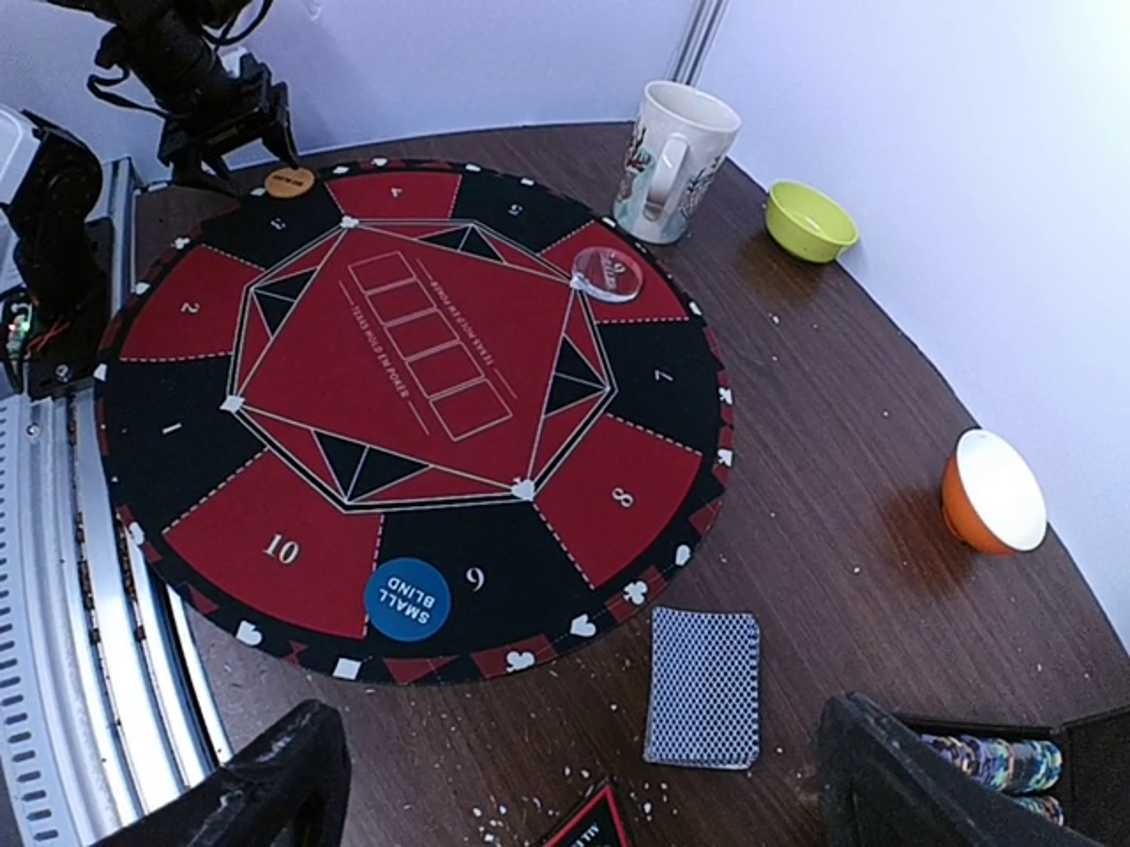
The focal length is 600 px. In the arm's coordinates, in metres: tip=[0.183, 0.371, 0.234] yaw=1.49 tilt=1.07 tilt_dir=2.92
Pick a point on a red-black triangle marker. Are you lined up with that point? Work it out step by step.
Red-black triangle marker: at (594, 824)
Spot straight below the gripper: (478, 784)
Offset right in the image ≈ 0.059 m
Offset up in the image ≈ -0.020 m
Image right, in the arm's axes = (cos(yaw), sin(yaw)) = (cos(1.49), sin(1.49)) = (0.081, 0.997)
Image up, in the arm's axes = (-sin(yaw), cos(yaw)) = (-0.997, 0.081)
Move = offset right × image right + offset up × image up = 0.059 × (0.081, 0.997) + (-0.020) × (-0.997, 0.081) = (0.025, 0.057) m
New position = tip + move = (0.183, 0.371) + (0.025, 0.057) = (0.208, 0.428) m
Length of the move = √(0.025² + 0.057²) = 0.062 m
Lined up (within 0.02 m)? 0.062 ≥ 0.02, so no
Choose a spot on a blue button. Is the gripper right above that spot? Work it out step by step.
Blue button: at (406, 592)
Spot straight below the gripper: (478, 784)
Offset right in the image ≈ -0.044 m
Offset up in the image ≈ 0.103 m
Image right, in the arm's axes = (cos(yaw), sin(yaw)) = (cos(1.49), sin(1.49)) = (0.081, 0.997)
Image up, in the arm's axes = (-sin(yaw), cos(yaw)) = (-0.997, 0.081)
Move = offset right × image right + offset up × image up = -0.044 × (0.081, 0.997) + 0.103 × (-0.997, 0.081) = (-0.106, -0.036) m
New position = tip + move = (0.183, 0.371) + (-0.106, -0.036) = (0.077, 0.335) m
Length of the move = √((-0.106)² + (-0.036)²) = 0.112 m
Lined up (within 0.02 m)? 0.112 ≥ 0.02, so no
